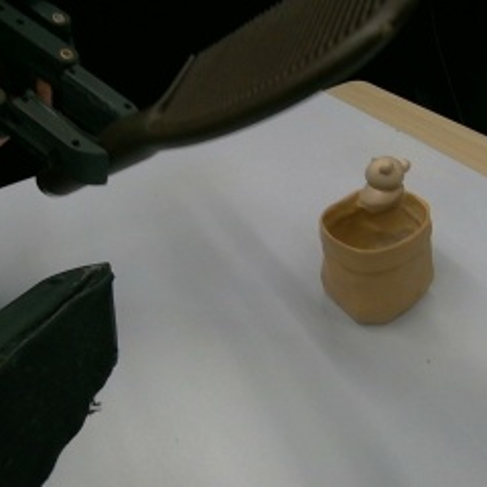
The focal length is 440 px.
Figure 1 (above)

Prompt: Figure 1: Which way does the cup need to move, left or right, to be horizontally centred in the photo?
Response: Left.

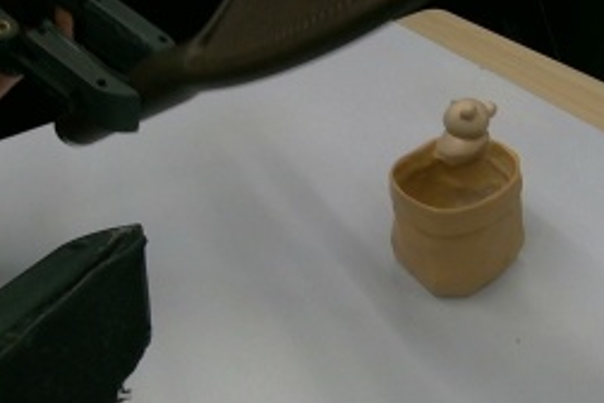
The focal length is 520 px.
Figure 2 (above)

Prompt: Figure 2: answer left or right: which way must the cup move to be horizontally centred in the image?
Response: Left.

